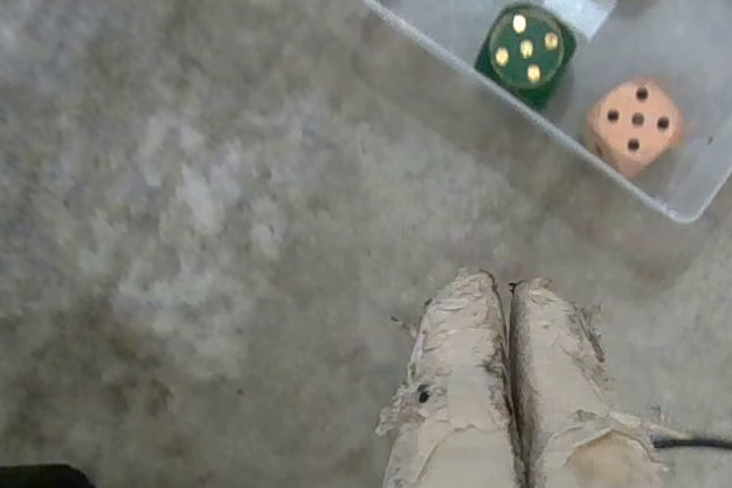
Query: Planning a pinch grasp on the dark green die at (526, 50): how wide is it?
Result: 5.1 cm.
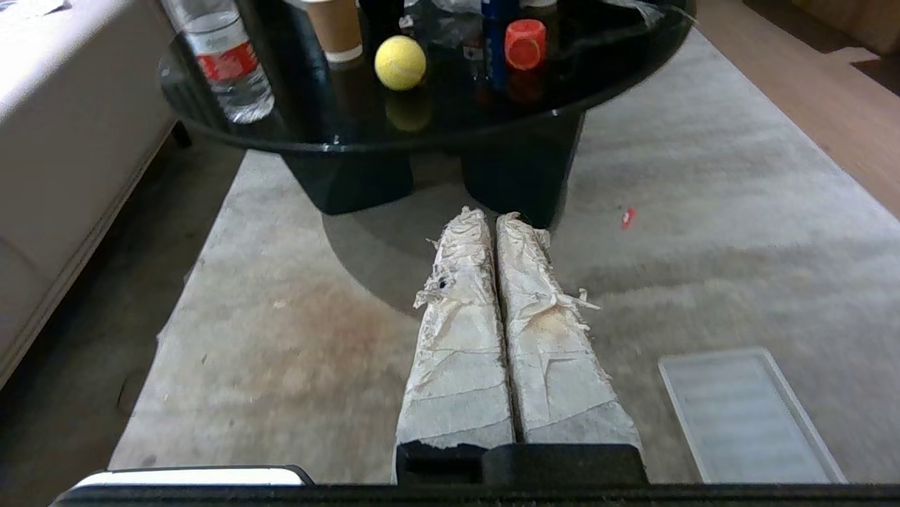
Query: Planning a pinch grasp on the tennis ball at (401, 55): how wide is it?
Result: 6.4 cm.
